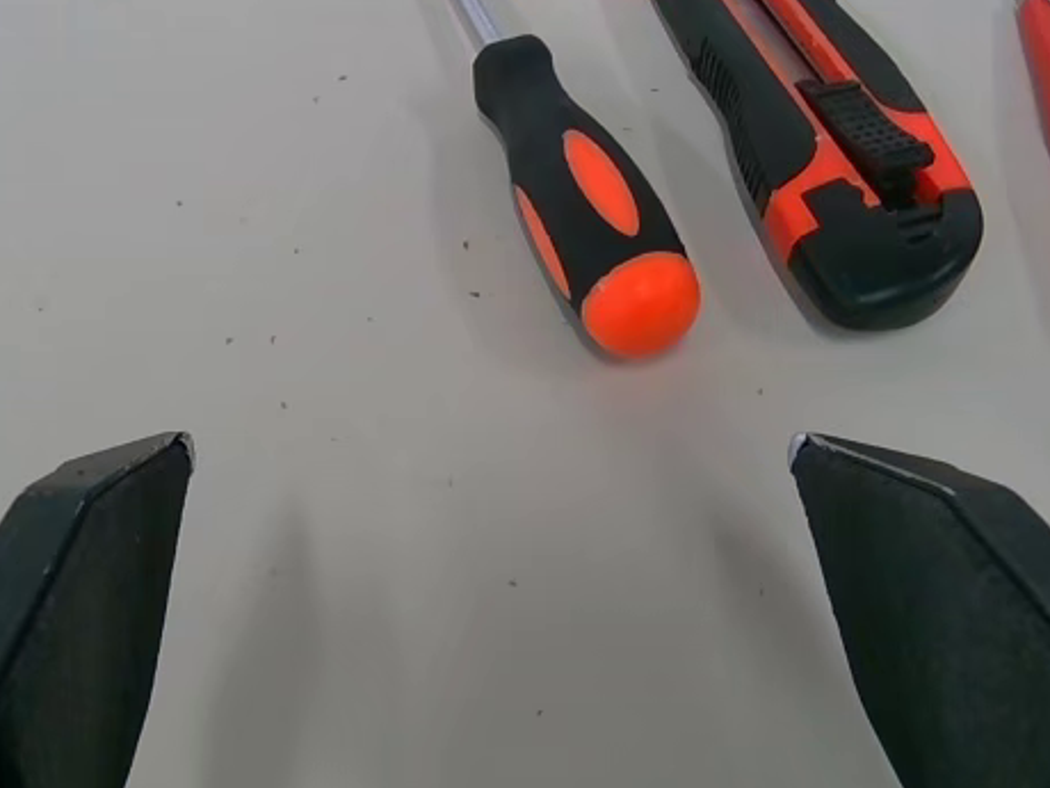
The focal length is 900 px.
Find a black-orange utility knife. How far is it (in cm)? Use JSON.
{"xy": [861, 190], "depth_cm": 16.8}
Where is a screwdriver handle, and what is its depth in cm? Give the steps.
Pixel: (612, 256)
Edges: (524, 223), (636, 167)
Size in the image = √((636 - 524)² + (223 - 167)²) = 125 px
Physical size ≈ 2.3 cm
Distance = focal length · physical size / size in the image = 900 · 2.3 / 125 = 16.6 cm
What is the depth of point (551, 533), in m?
0.155
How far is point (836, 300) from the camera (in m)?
0.162
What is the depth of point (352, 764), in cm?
14.0
